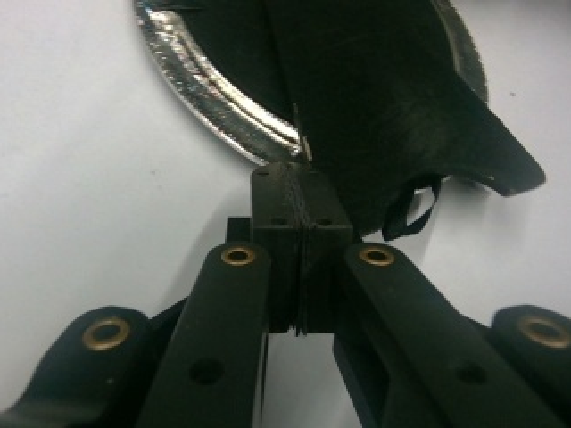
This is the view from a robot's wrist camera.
Who's farther from the camera here, pixel x=429, y=259 or pixel x=325, y=230?

Pixel x=429, y=259, by depth.

what is distance of pixel x=304, y=156 to the camera

Around 4.2 in.

How much distance separates the camera from pixel x=22, y=343?

3.4 in, roughly.

What's the camera's distance to pixel x=336, y=378?

That's 3.8 in.

Range to pixel x=125, y=65?

Depth: 5.1 in.

please estimate depth for pixel x=286, y=337

I'd say 3.9 in.

